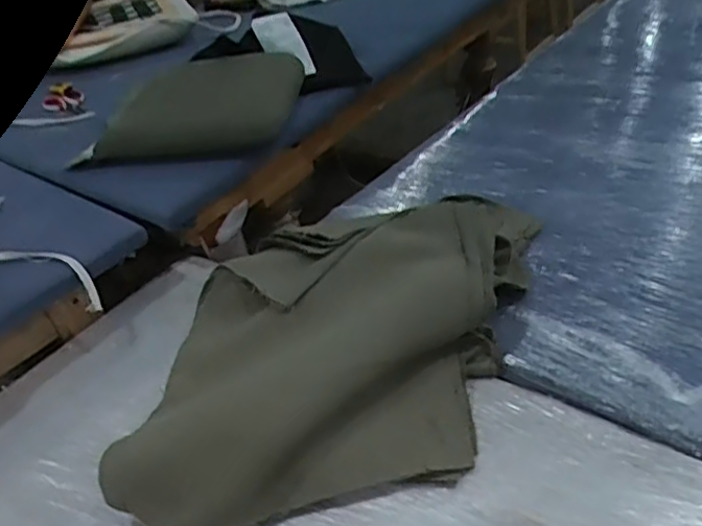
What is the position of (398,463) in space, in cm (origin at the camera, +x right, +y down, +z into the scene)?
(5.9, 25.1, 82.0)

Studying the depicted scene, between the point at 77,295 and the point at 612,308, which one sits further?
the point at 77,295

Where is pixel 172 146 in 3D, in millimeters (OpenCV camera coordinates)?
(-361, -236, 1333)

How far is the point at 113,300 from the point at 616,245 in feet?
5.136

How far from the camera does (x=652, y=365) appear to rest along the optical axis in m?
0.897

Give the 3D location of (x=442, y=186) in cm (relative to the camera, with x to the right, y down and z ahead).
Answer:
(18.5, -15.6, 133.4)

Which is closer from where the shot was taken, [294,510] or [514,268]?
[294,510]

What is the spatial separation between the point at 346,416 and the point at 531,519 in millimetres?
246

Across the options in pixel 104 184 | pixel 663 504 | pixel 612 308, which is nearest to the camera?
pixel 663 504

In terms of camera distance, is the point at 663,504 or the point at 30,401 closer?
the point at 663,504

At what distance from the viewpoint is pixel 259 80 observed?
54.17 inches

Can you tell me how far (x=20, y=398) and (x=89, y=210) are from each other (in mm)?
354

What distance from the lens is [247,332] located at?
1000mm

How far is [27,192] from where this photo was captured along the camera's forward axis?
51.35 inches

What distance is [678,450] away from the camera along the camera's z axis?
2.646ft

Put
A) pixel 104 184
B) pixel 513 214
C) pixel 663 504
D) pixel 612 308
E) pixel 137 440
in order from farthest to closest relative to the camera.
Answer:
pixel 104 184
pixel 513 214
pixel 612 308
pixel 137 440
pixel 663 504

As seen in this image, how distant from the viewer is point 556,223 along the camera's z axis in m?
1.166

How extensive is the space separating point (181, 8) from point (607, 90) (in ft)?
3.980

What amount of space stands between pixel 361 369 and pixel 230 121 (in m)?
0.701

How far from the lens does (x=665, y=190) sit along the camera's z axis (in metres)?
1.197

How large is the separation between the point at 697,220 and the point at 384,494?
73.0 cm

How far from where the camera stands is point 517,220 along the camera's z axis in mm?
1113

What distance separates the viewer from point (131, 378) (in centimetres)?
103.6
